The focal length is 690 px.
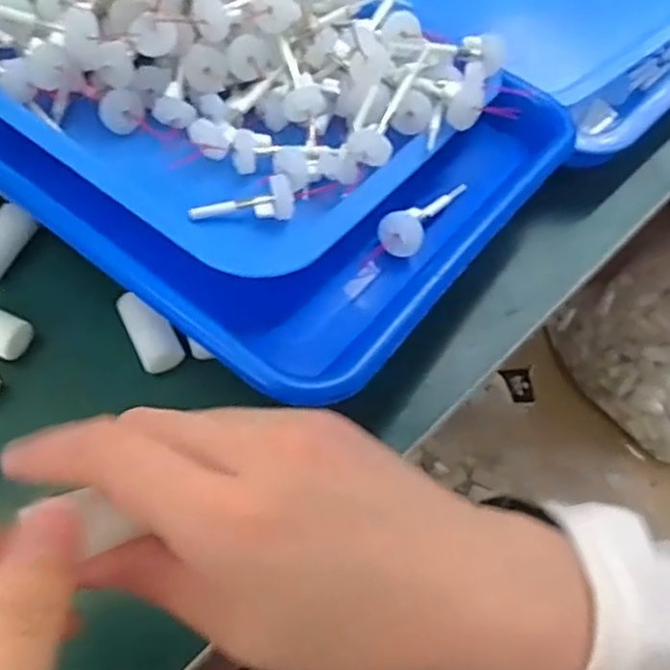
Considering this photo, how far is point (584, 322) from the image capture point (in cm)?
108.1

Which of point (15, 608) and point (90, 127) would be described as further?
point (90, 127)

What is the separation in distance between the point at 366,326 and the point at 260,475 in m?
0.15

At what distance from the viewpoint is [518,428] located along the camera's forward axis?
109.0cm

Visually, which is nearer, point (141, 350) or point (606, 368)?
point (141, 350)

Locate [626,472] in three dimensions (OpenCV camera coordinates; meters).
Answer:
(0.469, 0.222, 1.106)

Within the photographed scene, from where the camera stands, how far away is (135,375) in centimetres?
34.8

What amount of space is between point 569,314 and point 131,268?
102.1 centimetres

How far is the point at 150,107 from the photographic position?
1.140ft

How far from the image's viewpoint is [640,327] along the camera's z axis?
3.415 ft

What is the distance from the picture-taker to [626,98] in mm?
431

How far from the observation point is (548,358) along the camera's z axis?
3.779ft

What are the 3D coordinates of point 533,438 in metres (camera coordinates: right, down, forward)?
(0.315, 0.164, 1.090)

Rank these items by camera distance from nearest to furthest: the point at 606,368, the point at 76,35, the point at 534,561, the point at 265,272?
the point at 534,561 < the point at 265,272 < the point at 76,35 < the point at 606,368

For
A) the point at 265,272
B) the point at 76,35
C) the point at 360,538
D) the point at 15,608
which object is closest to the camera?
the point at 15,608

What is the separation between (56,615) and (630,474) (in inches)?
43.28

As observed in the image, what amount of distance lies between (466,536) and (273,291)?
0.557ft

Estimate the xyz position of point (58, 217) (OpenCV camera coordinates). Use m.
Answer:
(-0.117, -0.050, 0.291)

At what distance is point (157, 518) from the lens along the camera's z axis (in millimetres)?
168

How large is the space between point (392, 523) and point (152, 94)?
260 millimetres

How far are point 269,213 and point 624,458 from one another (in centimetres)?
97.0

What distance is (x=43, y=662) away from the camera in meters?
0.16

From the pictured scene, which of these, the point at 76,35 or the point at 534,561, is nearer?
the point at 534,561
